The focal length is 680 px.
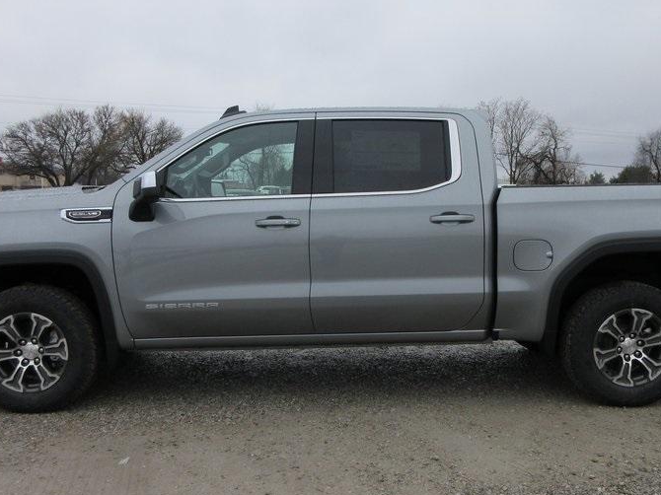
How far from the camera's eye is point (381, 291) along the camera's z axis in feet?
13.8

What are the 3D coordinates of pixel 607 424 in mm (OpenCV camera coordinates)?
(1665, 1065, 3973)

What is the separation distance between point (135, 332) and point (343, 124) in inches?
74.1

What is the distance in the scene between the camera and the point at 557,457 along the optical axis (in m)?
3.51

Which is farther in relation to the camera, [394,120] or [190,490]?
[394,120]

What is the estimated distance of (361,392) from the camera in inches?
185

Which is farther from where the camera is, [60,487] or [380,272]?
[380,272]

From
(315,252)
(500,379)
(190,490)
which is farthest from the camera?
(500,379)

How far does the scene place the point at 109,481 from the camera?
10.9ft

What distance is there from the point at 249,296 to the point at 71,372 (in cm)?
122

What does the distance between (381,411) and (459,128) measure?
1914mm

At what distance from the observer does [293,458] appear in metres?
3.56

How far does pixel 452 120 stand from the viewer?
451 centimetres

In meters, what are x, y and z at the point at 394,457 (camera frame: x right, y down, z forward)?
(0.34, 1.11, 3.54)

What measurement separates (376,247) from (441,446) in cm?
126

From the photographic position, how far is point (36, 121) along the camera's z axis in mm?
61098

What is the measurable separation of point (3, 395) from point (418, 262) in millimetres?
2734

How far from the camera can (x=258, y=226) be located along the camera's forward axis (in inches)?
165

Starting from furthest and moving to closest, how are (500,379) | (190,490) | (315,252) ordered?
(500,379) → (315,252) → (190,490)

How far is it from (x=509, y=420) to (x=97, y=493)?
93.9 inches

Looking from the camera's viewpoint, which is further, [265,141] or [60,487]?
[265,141]

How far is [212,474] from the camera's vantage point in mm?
3375

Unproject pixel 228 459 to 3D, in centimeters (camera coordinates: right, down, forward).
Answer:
(-54, 113, 357)
